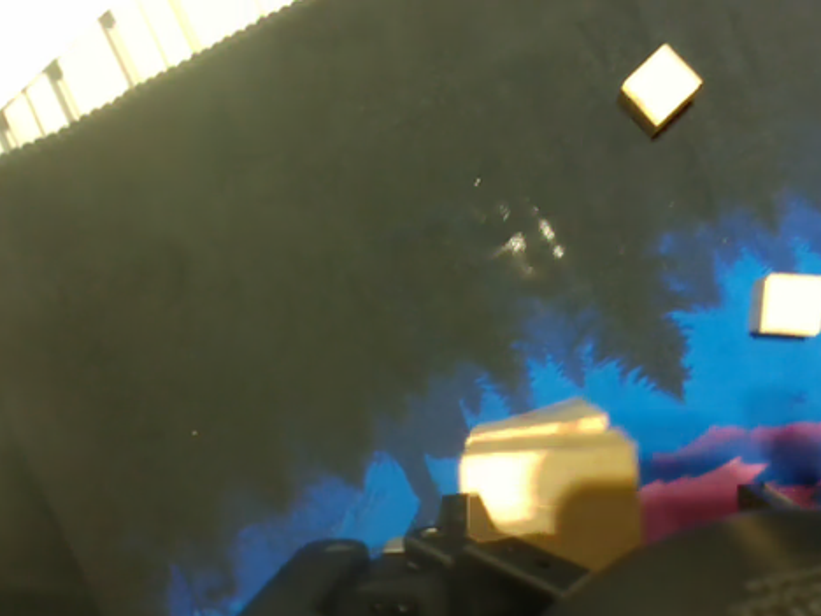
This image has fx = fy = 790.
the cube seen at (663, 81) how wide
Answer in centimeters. 3.4cm.
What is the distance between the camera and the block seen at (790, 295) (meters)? 0.425m.
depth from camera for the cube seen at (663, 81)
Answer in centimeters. 43.4cm.
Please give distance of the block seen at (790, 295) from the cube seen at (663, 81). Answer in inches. 5.3in.
